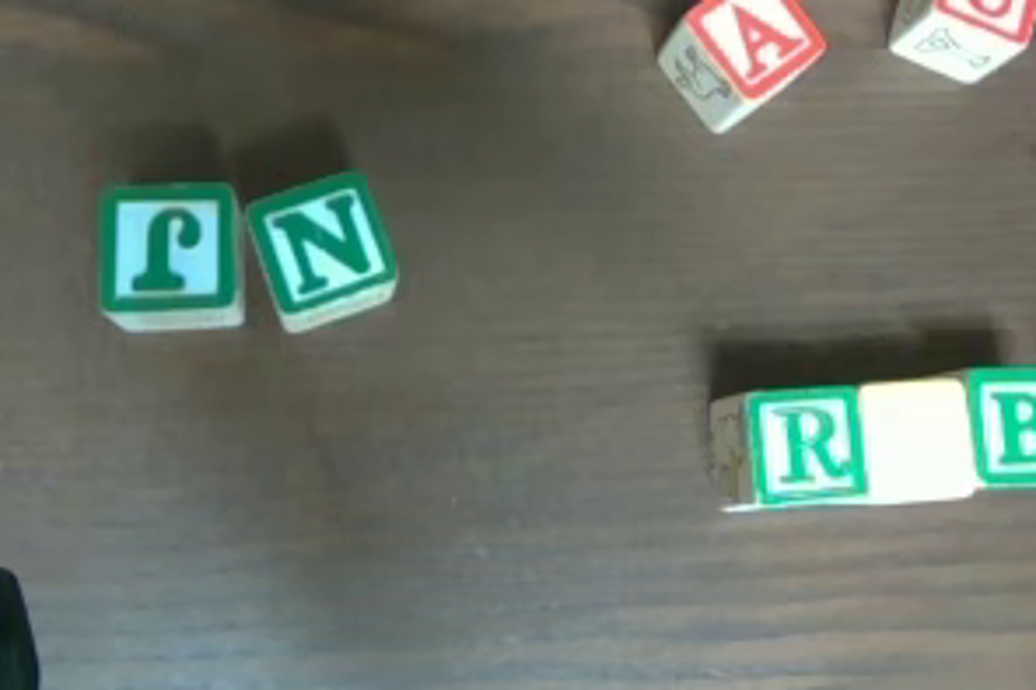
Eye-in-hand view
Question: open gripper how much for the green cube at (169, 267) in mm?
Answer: 31 mm

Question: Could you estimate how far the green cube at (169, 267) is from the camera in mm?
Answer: 260 mm

